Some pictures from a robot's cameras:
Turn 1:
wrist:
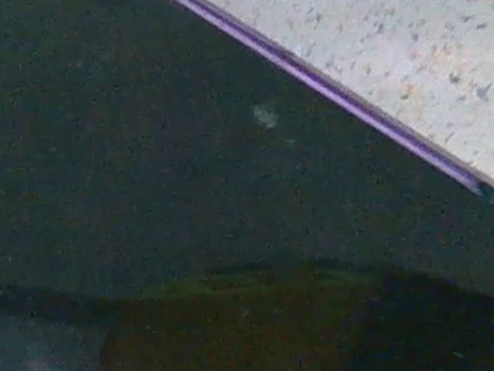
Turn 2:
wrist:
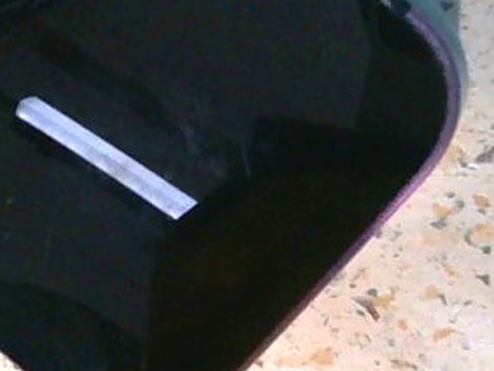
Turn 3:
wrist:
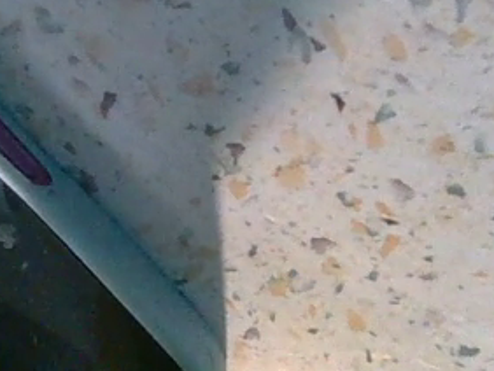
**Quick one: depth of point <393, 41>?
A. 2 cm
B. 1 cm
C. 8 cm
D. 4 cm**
C.

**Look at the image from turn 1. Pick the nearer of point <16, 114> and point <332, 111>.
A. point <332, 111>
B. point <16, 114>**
A.

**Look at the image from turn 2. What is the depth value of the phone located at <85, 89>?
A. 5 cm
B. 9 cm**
B.

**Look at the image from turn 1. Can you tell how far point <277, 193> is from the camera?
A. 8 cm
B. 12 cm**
A.

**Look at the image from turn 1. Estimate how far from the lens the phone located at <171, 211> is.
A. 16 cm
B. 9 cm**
B.

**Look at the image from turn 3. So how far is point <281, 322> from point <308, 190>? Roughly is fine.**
2 cm.

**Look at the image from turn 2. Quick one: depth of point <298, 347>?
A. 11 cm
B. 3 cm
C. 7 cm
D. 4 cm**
A.

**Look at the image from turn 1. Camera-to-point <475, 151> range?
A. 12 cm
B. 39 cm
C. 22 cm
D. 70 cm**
C.

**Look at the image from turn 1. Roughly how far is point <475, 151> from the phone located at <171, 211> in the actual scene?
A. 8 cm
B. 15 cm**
B.

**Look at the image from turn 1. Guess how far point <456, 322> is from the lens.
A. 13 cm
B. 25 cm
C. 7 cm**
C.

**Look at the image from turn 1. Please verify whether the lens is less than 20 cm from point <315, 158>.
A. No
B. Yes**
B.

